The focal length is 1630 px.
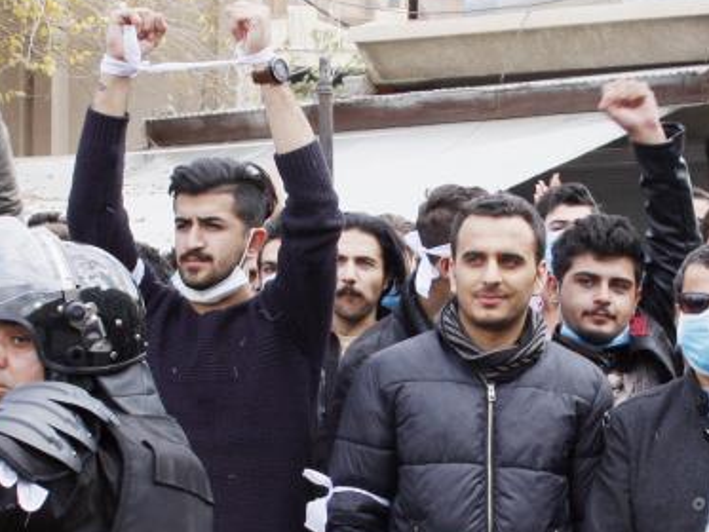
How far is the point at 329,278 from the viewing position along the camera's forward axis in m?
4.31

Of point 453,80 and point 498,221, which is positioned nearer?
point 498,221

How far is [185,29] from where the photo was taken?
18766 millimetres

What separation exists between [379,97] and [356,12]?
111 feet

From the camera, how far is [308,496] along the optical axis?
434cm

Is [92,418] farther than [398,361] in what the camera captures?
No

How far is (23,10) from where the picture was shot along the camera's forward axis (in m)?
15.2

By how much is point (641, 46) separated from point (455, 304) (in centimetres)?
1084

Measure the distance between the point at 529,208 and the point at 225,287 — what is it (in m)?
0.83

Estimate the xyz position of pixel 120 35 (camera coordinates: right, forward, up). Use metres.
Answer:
(-0.60, 4.28, 0.59)

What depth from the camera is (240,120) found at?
53.2 ft

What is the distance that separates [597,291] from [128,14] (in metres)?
1.56

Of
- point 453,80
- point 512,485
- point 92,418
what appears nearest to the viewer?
point 92,418

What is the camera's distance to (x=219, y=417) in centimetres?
433

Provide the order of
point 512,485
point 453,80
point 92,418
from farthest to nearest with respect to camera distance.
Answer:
1. point 453,80
2. point 512,485
3. point 92,418

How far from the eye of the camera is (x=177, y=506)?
3.19 meters

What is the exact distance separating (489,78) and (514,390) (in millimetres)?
11641

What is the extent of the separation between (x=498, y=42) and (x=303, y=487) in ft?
37.5

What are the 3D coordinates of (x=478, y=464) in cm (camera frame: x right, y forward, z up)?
(31, 404, -50)

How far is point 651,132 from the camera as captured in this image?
4.93m

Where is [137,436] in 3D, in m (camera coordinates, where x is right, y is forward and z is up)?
(-0.42, 3.16, -0.33)

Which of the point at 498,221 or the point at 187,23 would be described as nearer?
the point at 498,221

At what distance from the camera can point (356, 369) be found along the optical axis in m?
4.58
